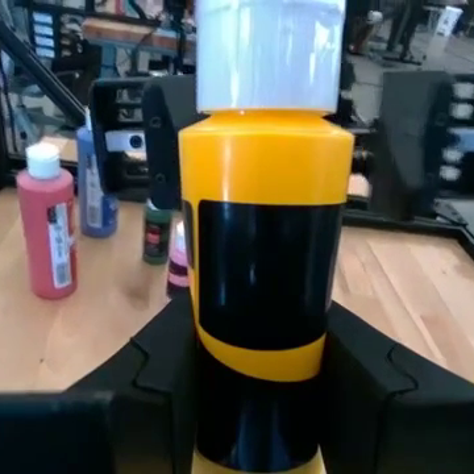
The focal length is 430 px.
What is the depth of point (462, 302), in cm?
55.9
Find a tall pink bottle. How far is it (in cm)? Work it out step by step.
Location: (44, 182)
Edge pixels: (22, 221), (72, 219)
Size in pixels = √((72 - 22)² + (221 - 219)²) = 50 px
Actual size ≈ 4.6 cm
Distance = focal length · actual size / size in pixels = 430 · 4.6 / 50 = 39.6 cm
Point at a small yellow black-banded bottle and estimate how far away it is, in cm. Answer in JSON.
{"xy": [265, 156], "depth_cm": 6.9}
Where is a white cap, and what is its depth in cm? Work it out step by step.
Location: (269, 40)
Edge pixels: (196, 55), (340, 55)
Size in pixels = 340 - 196 = 144 px
Actual size ≈ 2.5 cm
Distance = focal length · actual size / size in pixels = 430 · 2.5 / 144 = 7.5 cm
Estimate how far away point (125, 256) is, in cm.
53.7
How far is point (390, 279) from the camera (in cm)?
57.7
